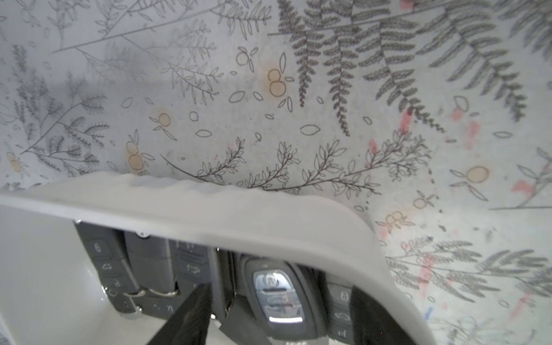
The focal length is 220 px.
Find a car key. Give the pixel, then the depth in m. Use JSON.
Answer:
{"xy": [281, 300], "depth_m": 0.124}

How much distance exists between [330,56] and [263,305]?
12.9cm

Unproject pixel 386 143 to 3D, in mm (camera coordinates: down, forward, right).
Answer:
(-14, 113, 57)

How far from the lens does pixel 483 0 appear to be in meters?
0.087

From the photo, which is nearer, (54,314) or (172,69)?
(172,69)

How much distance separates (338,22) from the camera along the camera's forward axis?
4.05 inches

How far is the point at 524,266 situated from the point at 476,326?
0.044 meters

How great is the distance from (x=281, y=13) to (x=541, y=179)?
0.141 m

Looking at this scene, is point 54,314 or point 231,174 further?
point 54,314

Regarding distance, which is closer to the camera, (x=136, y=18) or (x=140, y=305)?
(x=136, y=18)

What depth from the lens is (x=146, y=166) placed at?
0.532 feet

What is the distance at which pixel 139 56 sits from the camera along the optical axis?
0.451ft

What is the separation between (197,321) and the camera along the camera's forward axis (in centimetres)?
8.2

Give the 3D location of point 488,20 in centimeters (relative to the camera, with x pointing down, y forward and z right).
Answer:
(-5.8, 8.8, 8.7)

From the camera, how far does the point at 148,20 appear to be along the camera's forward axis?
12.9 centimetres

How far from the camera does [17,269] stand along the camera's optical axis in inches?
6.05

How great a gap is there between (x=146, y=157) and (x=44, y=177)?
0.390 ft

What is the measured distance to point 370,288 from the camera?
68 mm
